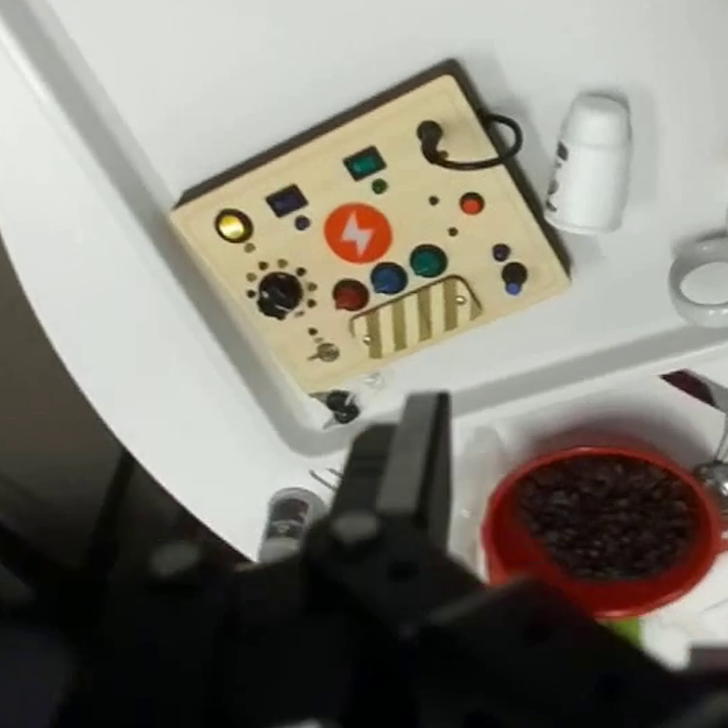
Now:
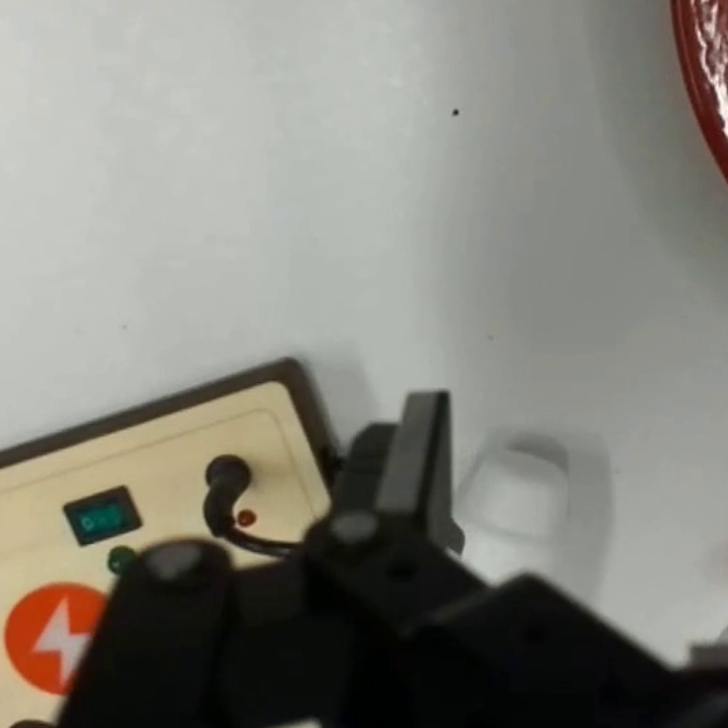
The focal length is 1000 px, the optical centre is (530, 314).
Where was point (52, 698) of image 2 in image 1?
[355, 265]
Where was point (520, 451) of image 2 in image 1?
[595, 97]
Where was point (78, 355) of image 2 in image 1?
[329, 73]
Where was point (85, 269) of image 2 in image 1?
[323, 21]
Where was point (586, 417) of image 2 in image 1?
[633, 70]
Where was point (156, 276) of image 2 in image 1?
[364, 19]
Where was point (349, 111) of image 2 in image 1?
out of view
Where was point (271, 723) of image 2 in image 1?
on the gripper
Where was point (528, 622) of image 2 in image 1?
on the gripper
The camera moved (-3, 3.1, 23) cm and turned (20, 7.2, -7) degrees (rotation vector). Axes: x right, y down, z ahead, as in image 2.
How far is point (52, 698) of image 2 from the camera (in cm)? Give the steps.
Same point in image 1: (355, 265)
Lens distortion: small
Corrected for the turn = (355, 265) rotated by (-20, -7.2, 7) degrees = (196, 596)
Parallax in x = 196 − 52 = 144 px
Pixels from centre = 196 − 530 = -334 px
Depth = (focal length × move right − pixels from centre × move ahead) / parallax = (1000 × (-3) − (-334) × 23) / 144 = (-3000 − (-7682)) / 144 = 4682 / 144 = 32.5 cm
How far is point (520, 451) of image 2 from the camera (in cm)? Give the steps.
Same point in image 1: (595, 97)
Lens distortion: small
Corrected for the turn = (595, 97) rotated by (-20, -7.2, 7) degrees = (472, 452)
Parallax in x = 472 − 520 = -48 px
Pixels from centre = 472 − 530 = -58 px
Depth = (focal length × move right − pixels from centre × move ahead) / parallax = (1000 × (-3) − (-58) × 23) / (-48) = (-3000 − (-1334)) / (-48) = -1666 / (-48) = 34.7 cm
